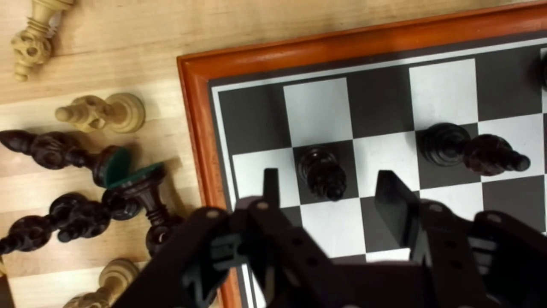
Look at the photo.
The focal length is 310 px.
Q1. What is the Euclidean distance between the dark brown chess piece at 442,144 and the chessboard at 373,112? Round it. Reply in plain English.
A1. Approximately 4 cm.

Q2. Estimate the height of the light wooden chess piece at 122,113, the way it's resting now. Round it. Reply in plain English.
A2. It stands 7 cm high.

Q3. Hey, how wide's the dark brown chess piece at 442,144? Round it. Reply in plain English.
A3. Best guess: 2 cm.

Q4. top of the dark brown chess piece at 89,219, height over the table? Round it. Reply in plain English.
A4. Its top is 7 cm up.

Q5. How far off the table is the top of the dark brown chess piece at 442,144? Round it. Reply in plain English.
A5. It reaches 8 cm.

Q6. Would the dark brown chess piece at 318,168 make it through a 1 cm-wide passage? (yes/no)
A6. no

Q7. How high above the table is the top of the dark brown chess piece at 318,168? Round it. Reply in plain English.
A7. It reaches 6 cm.

